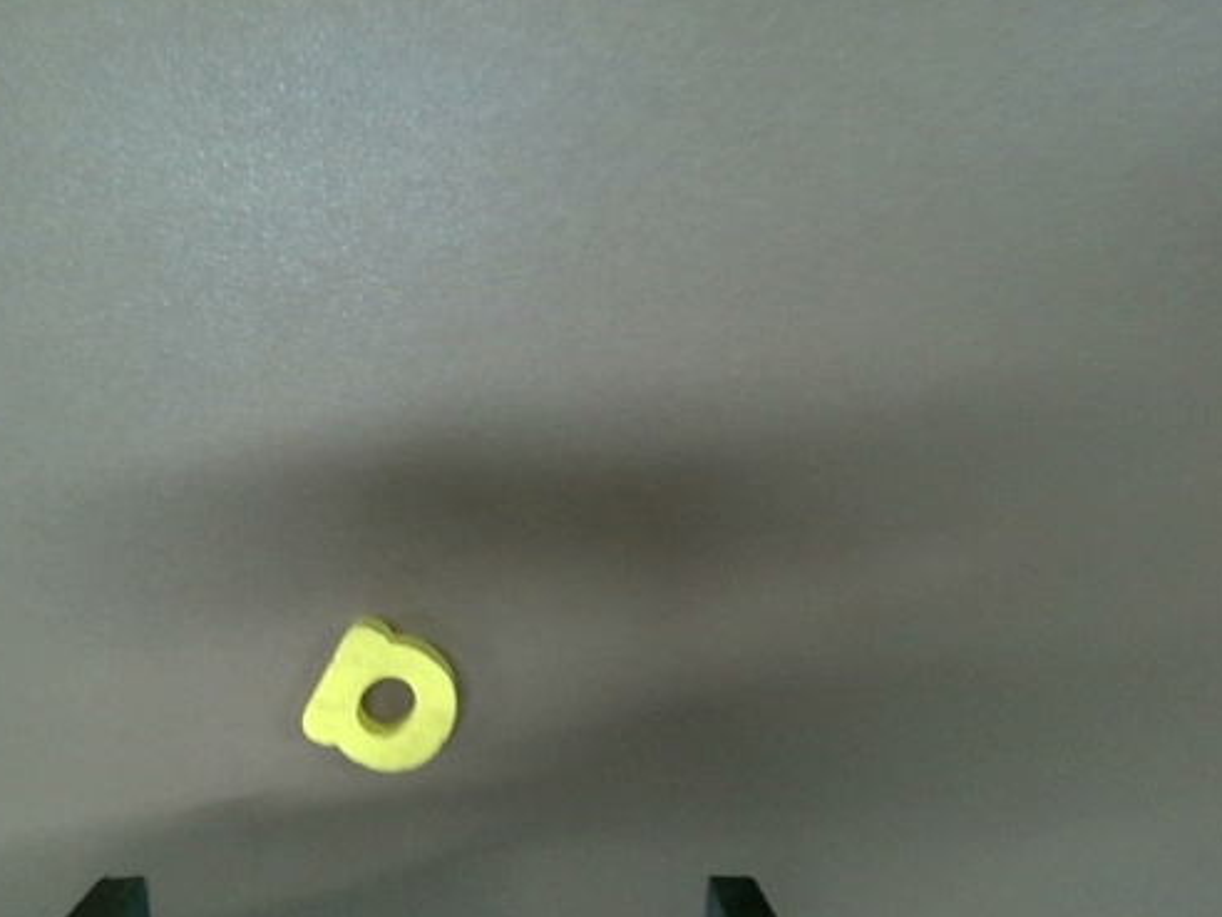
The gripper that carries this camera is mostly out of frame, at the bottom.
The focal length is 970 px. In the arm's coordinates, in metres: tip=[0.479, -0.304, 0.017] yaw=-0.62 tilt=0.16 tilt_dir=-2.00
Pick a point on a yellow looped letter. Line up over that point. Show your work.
Yellow looped letter: pixel (378, 697)
Where the gripper would land: (433, 821)
Offset right in the picture ≈ -0.009 m
Offset up in the picture ≈ 0.027 m
Picture right, in the arm's axes = (cos(yaw), sin(yaw)) = (cos(-0.62), sin(-0.62)) = (0.814, -0.581)
Picture up, in the arm's axes = (-sin(yaw), cos(yaw)) = (0.581, 0.814)
Move = offset right × picture right + offset up × picture up = -0.009 × (0.814, -0.581) + 0.027 × (0.581, 0.814) = (0.008, 0.027) m
Target = tip + move = (0.479, -0.304) + (0.008, 0.027) = (0.487, -0.277) m
Distance to move = √(0.008² + 0.027²) = 0.028 m
Already lined up (within 0.02 m)? 0.028 ≥ 0.02, so no
